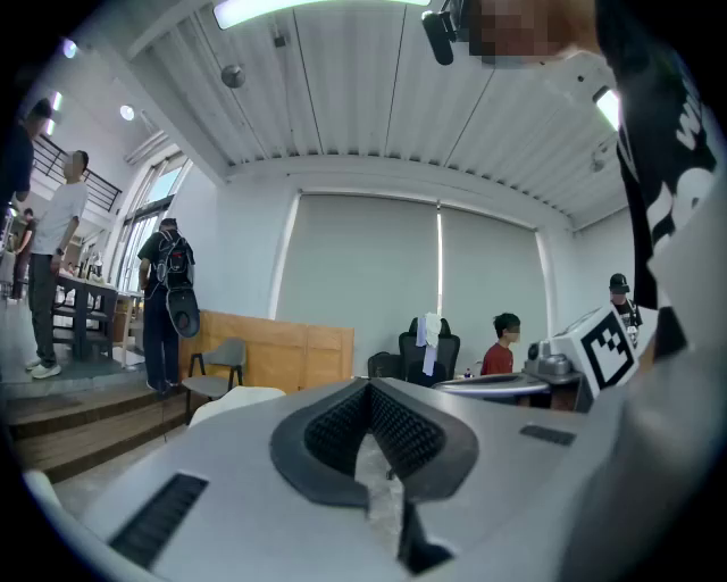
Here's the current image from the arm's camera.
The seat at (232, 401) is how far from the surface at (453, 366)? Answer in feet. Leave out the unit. 5.2
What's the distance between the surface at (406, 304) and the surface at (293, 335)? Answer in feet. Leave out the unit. 3.7
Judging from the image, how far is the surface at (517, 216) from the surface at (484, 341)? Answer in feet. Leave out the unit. 5.8
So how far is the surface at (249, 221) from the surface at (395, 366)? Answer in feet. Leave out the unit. 7.3
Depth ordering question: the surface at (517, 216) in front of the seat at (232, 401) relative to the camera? no
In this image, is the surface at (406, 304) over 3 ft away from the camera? yes
